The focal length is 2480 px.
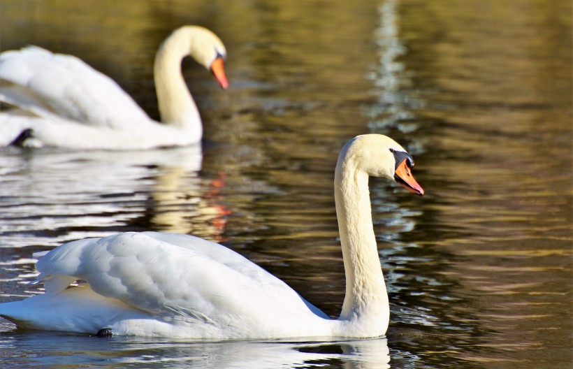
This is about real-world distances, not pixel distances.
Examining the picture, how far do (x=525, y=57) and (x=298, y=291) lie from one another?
98.3ft

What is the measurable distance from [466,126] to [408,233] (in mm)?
10810

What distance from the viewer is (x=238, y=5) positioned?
63.0 m

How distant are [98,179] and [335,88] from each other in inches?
528

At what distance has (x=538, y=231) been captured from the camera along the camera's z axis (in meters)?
19.4

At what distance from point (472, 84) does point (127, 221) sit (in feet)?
60.6

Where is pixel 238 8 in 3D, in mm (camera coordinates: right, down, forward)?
(-1183, -4343, 61375)

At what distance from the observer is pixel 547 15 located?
62.8m

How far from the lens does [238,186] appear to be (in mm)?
22891

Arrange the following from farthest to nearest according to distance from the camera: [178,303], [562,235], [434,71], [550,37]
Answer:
[550,37] → [434,71] → [562,235] → [178,303]

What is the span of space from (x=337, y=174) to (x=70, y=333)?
169cm

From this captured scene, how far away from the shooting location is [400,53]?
153ft

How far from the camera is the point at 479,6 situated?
67.5 m

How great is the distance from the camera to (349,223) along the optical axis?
1363cm

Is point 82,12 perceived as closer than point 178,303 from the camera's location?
No

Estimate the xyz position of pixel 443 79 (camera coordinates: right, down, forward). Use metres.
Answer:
(2.46, -1.65, 38.91)

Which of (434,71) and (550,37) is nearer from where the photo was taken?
(434,71)

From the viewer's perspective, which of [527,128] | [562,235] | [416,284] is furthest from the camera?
[527,128]

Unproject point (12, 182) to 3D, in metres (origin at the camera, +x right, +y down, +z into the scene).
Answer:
(-2.47, -0.02, 22.45)

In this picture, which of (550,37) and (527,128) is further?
(550,37)

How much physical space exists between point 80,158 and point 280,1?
43091 millimetres

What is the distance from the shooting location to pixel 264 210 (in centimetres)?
2069

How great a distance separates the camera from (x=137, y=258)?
1299 centimetres
